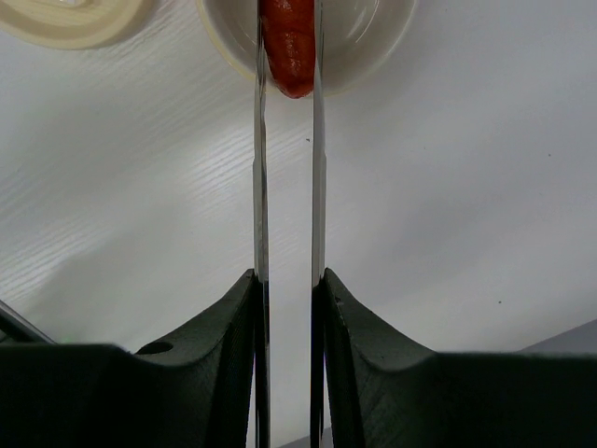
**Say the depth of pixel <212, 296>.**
Around 32.9 centimeters.

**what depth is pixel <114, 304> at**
Pixel <114, 304> sits about 32.5 centimeters away.

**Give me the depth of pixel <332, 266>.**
32.2 centimeters or so.

